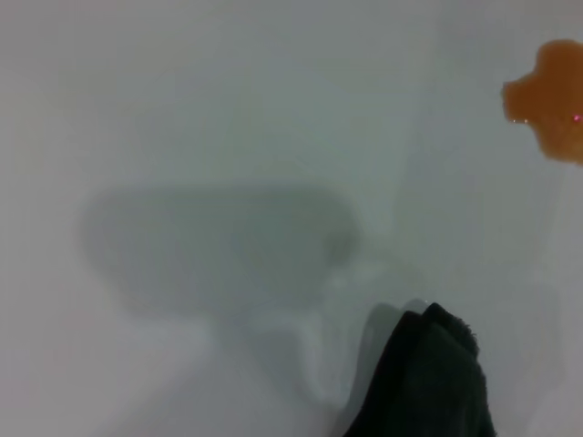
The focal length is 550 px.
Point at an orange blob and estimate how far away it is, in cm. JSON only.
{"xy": [551, 101], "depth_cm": 23.0}
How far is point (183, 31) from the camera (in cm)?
23.4
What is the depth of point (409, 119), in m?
0.228
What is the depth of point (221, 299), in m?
0.213
